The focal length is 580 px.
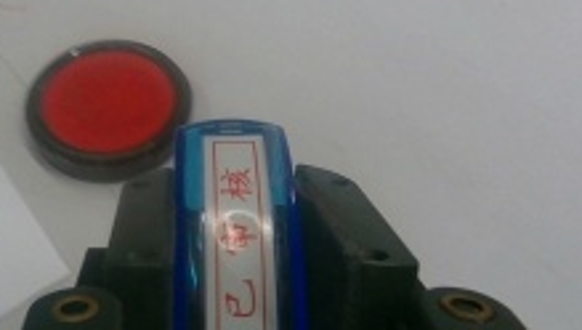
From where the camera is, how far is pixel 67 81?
0.767 ft

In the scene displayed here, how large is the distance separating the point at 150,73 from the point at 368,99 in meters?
0.097

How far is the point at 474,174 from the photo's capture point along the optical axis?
253 millimetres

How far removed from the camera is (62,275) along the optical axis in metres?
0.197

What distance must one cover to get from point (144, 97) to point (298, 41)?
8.7 centimetres

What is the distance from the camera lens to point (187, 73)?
262 mm

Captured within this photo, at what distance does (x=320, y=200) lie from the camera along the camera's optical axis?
9.1 centimetres

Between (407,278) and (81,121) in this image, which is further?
(81,121)

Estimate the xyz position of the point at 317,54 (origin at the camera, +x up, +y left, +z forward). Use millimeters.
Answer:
(52, -11, 282)

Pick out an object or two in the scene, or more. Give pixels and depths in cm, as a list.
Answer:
- blue stamp (237,264): 8.5 cm

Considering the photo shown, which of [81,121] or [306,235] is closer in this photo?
[306,235]

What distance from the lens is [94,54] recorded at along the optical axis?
24.4cm

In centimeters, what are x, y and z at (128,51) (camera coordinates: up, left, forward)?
(5.0, 7.1, 24.8)

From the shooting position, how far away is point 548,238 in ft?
0.789

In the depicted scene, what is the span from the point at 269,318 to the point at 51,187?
6.39 inches

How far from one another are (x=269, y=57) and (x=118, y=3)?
0.271 ft

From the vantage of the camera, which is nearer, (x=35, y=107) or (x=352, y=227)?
(x=352, y=227)

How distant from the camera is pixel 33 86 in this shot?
229 millimetres
